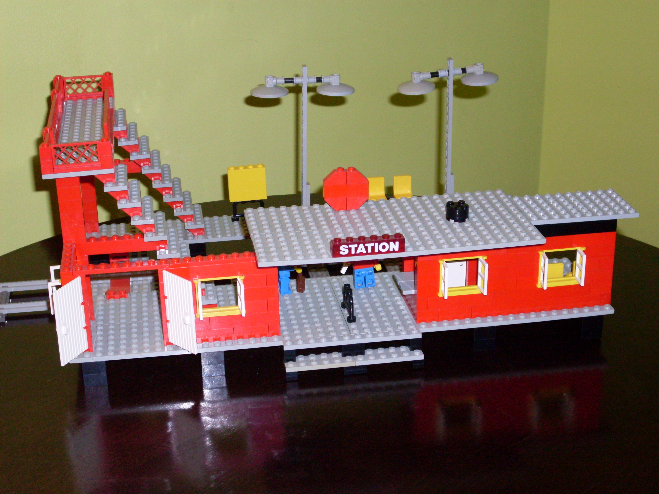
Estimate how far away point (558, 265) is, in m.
0.956
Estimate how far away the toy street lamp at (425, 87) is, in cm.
114.8
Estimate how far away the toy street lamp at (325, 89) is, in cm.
114.1
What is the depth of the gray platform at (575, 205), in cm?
96.5
